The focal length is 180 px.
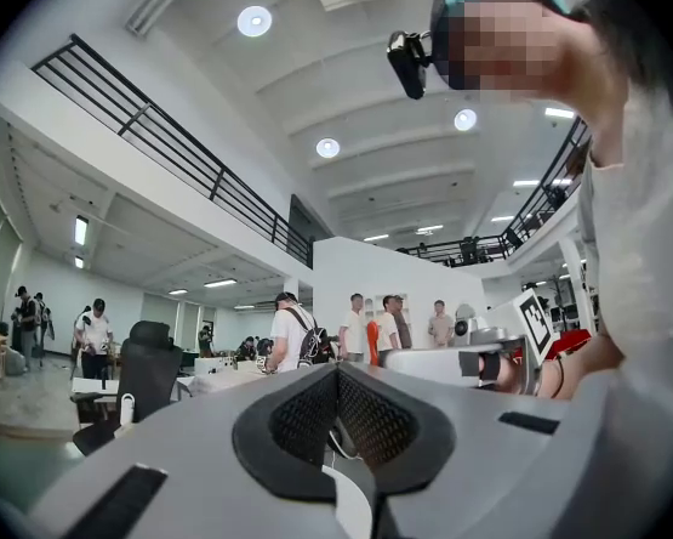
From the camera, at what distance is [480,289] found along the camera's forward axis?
125.69 inches

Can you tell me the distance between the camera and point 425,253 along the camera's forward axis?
546.2 cm

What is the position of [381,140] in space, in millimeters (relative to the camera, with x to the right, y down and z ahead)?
(1159, -3376, 4152)

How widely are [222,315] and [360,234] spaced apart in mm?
6197

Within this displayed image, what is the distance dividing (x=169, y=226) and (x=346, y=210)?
5.384 m

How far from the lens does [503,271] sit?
13.265 ft

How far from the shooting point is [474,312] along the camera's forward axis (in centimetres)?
304.3

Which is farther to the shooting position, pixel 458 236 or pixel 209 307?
pixel 458 236

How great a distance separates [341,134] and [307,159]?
3.922 ft

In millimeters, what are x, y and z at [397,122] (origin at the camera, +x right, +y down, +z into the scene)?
(1473, -3629, 3686)

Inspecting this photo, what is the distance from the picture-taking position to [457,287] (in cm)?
336.0

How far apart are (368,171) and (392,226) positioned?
262.4 centimetres

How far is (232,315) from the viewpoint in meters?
5.934

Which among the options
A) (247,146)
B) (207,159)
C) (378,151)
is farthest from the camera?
(378,151)

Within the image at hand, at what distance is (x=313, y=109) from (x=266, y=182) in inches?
83.52

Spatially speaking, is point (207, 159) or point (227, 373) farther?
point (207, 159)

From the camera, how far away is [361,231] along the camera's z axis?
7383 millimetres

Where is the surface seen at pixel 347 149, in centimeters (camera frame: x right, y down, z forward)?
(29.3, -323.0, 445.1)

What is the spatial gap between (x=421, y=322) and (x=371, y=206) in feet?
14.444

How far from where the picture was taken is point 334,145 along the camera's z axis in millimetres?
3675

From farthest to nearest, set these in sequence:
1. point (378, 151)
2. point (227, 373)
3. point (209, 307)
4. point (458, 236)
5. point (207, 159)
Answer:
point (458, 236), point (209, 307), point (378, 151), point (207, 159), point (227, 373)

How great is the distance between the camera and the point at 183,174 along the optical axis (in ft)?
6.173

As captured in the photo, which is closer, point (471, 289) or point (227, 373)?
point (227, 373)
